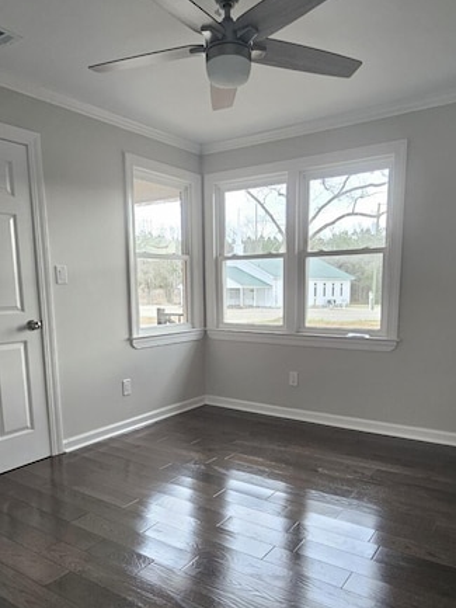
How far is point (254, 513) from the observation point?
243 centimetres

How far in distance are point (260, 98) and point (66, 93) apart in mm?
1309

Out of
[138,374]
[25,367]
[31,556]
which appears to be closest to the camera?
[31,556]

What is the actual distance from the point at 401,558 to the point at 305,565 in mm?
442

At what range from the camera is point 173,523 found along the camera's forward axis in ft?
7.70

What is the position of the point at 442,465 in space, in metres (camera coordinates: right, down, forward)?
(1.42, 1.09, 3.03)

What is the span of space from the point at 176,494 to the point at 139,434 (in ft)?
3.94

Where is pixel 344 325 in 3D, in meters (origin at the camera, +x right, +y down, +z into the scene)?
(0.97, 0.21, 3.93)

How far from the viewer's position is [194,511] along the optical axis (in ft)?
8.07

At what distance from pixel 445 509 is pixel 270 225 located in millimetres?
2690

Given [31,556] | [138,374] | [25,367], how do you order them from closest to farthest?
1. [31,556]
2. [25,367]
3. [138,374]

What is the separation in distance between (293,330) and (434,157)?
1686mm

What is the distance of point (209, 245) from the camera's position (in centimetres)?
464

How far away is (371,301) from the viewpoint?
379 centimetres

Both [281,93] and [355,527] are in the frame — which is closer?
[355,527]

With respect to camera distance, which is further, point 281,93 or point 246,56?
point 281,93

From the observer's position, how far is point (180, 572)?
1924 mm

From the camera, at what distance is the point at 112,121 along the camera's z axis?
3.77m

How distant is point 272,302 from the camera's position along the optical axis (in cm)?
431

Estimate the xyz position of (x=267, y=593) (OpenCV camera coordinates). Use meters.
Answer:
(0.16, 1.16, 1.77)

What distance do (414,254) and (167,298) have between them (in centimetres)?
211

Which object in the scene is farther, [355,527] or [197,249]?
[197,249]

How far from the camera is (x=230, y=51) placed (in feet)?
6.93
